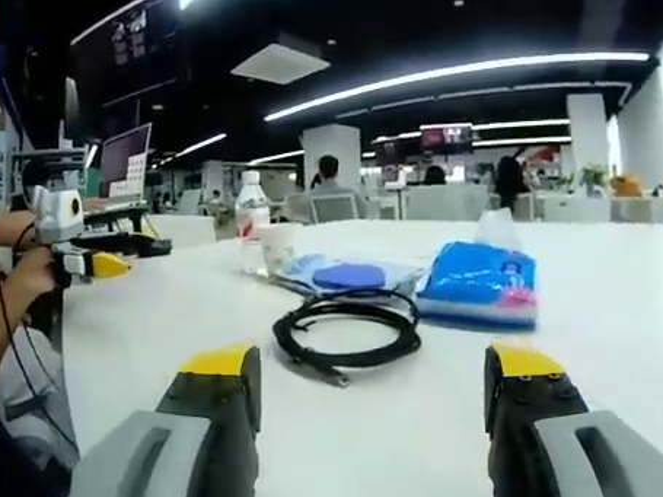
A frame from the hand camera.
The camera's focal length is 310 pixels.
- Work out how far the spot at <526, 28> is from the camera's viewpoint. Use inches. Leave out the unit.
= 99.4
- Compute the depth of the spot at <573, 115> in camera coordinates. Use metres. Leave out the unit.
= 3.790
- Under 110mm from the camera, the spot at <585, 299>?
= Nope.
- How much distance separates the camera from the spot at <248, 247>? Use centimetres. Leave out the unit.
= 52.7
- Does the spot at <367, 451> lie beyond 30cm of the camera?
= Nope.
